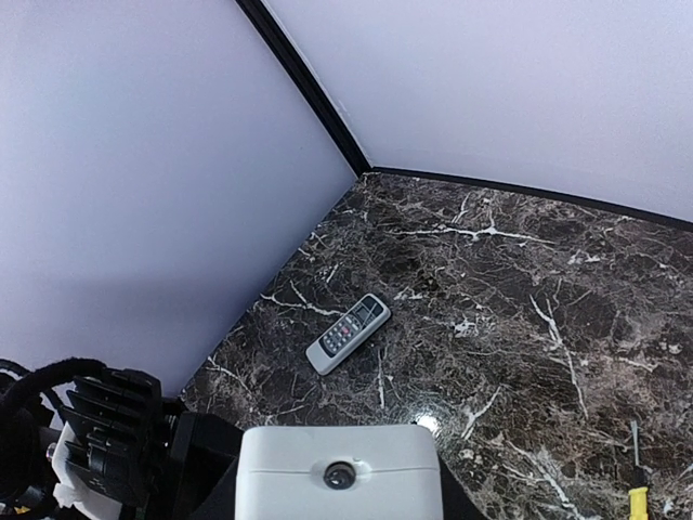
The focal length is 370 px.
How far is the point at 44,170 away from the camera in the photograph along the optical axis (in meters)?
0.45

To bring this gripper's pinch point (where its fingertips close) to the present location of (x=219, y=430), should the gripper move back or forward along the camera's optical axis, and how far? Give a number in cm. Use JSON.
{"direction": "forward", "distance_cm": 6.9}

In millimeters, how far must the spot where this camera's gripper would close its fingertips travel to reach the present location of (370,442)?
27

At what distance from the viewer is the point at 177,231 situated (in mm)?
626

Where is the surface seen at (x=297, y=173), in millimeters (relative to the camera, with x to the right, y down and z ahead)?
(-81, -181, 758)

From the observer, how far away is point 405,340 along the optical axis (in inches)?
18.82

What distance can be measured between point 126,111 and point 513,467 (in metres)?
0.73

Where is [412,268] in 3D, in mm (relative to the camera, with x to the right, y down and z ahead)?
(115, 11, 554)

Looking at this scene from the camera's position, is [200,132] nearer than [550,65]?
No

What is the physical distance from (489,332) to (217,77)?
2.005 feet

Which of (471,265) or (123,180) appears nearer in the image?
(471,265)

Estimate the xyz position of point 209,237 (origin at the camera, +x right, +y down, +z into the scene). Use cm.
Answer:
(-23.8, -4.3, 66.9)

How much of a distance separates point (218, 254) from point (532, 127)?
1.910 ft

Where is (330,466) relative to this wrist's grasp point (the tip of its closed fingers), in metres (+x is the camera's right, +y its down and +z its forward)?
(-0.002, -0.009, -0.024)

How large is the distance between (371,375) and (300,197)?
0.44 m

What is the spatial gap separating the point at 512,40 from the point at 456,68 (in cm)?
10.7

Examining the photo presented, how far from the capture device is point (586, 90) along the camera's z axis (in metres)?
0.35

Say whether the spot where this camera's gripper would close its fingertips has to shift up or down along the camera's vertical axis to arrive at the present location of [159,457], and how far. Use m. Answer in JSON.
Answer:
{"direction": "down", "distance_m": 0.039}

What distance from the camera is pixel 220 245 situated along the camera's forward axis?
68.7 centimetres

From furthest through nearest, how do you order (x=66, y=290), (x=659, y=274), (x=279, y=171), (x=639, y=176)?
(x=279, y=171) > (x=66, y=290) > (x=639, y=176) > (x=659, y=274)

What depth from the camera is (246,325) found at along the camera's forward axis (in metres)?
0.67

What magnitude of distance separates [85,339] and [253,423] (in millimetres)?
343

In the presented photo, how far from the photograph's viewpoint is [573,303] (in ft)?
1.24

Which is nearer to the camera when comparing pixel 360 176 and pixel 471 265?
pixel 471 265

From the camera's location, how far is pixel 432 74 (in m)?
0.50

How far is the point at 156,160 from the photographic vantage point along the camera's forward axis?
0.57 m

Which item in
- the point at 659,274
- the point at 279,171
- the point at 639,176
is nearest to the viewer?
the point at 659,274
